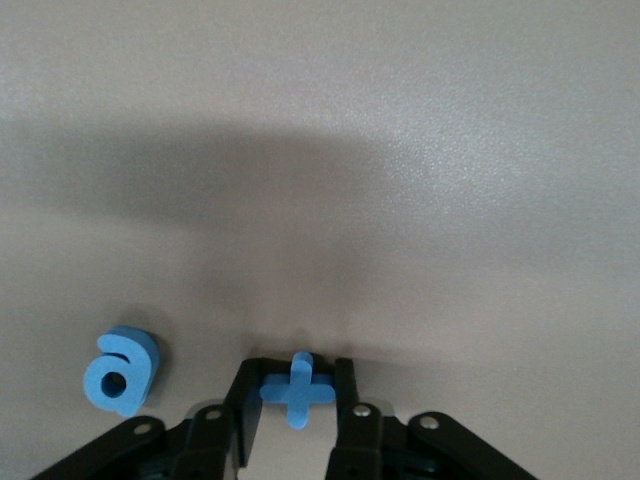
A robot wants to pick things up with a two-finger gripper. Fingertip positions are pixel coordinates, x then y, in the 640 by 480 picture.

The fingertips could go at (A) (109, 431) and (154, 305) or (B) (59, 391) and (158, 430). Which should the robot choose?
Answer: A

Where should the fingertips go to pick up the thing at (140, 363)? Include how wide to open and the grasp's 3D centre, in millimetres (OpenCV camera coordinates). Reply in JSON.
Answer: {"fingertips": [[68, 346], [181, 390]], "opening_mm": 47, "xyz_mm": [-78, 50, 152]}

